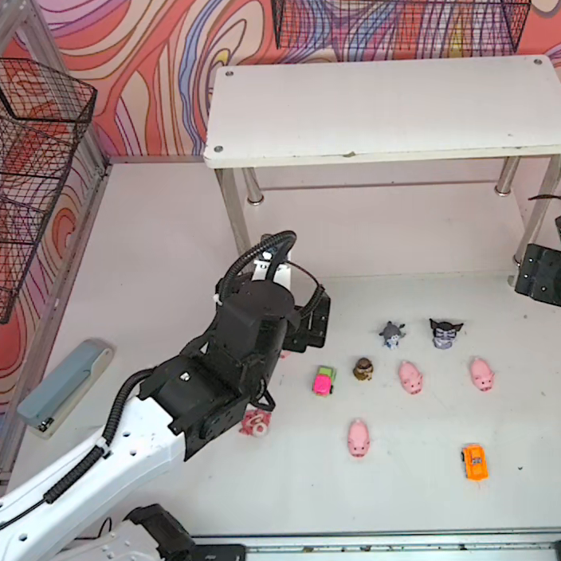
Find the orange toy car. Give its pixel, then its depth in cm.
(472, 456), 82.4 cm
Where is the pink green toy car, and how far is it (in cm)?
(323, 380), 89.8 cm
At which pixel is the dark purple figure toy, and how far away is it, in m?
(444, 332), 0.918 m
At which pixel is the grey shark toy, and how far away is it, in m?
(391, 334), 0.937 m
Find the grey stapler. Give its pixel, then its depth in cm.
(70, 381), 87.0 cm
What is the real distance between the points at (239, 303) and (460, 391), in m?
0.483
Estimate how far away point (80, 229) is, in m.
1.175
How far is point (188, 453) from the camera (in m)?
0.545
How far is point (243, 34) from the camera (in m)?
1.056
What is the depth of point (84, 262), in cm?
106.9
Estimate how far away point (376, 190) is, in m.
1.097
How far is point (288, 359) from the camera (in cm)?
93.6
